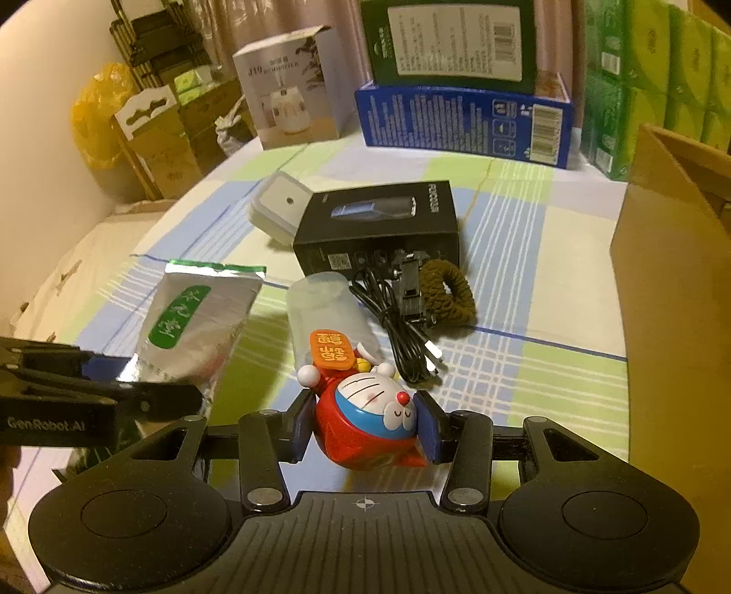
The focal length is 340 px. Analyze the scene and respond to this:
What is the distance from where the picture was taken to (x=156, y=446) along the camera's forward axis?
2.77 inches

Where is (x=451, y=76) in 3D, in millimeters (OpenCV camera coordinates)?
(101, -282, 321)

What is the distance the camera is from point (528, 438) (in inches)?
3.09

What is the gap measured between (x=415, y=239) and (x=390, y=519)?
0.211 meters

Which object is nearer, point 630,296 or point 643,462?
point 643,462

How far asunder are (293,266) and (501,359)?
0.195 metres

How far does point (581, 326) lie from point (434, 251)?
124mm

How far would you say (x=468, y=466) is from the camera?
67mm

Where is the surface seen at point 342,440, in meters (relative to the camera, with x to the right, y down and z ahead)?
(-0.008, 0.044, 0.115)

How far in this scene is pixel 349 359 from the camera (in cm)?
14.4

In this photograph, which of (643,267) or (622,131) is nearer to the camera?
(643,267)

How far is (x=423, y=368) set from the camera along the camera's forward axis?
198mm

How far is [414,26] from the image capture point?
282 millimetres

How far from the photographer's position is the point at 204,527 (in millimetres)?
45

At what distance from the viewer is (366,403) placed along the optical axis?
0.386ft

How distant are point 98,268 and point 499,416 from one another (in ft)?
4.273

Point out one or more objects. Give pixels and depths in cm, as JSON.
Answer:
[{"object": "silver foil pouch", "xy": [197, 320], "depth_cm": 19.1}, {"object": "red cat figurine", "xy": [370, 425], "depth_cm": 11.4}, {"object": "black box", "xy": [379, 229], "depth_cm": 24.6}]

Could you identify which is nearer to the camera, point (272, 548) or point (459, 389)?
point (272, 548)
